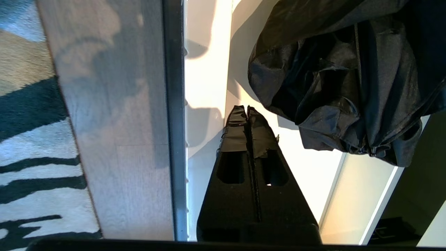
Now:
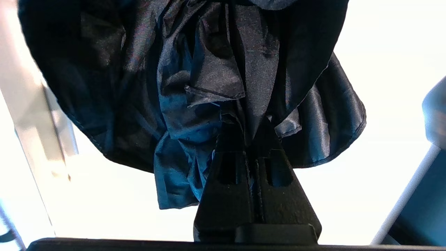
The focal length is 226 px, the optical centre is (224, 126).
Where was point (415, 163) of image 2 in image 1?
out of view
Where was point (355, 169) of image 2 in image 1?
out of view
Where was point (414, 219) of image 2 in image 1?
out of view
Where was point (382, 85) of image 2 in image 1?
out of view
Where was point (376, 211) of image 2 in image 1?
out of view
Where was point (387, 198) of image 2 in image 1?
out of view
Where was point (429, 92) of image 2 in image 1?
out of view
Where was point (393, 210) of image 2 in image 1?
out of view
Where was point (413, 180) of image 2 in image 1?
out of view
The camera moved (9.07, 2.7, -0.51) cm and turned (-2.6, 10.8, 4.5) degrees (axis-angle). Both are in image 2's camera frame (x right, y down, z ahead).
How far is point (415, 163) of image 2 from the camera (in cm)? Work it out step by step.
Same point in image 1: out of view, so can't triangulate
Depth ≈ 33.7 cm
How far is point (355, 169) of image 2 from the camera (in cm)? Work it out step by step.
Same point in image 1: out of view, so can't triangulate
Depth ≈ 27.5 cm
